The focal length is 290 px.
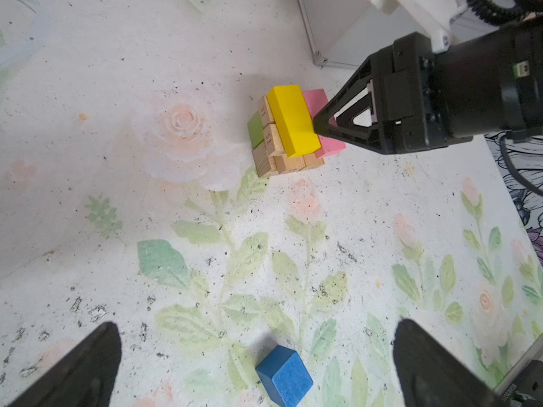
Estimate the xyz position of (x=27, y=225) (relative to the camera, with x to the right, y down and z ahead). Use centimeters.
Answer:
(-18.0, 1.5, 20.8)

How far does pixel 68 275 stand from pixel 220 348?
0.132 m

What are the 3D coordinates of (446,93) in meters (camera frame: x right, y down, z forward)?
(0.110, -0.065, 0.181)

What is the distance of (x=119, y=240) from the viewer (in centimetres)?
23.5

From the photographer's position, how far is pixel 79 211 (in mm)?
226

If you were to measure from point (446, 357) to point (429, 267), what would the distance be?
0.360m

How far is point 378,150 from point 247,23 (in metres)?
0.254

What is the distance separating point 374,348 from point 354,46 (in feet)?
1.114

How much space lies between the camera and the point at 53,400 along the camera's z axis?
66 millimetres

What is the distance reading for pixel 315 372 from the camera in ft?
0.963

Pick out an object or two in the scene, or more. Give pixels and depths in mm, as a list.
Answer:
- green block (255,129): 301 mm

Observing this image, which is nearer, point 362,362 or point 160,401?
point 160,401

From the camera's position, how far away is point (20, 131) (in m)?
0.217

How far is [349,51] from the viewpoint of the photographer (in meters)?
0.379

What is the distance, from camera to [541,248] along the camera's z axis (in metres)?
0.599

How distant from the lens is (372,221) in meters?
0.373

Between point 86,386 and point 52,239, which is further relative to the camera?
point 52,239

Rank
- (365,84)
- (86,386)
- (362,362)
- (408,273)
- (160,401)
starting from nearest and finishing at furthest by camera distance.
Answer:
(86,386)
(365,84)
(160,401)
(362,362)
(408,273)
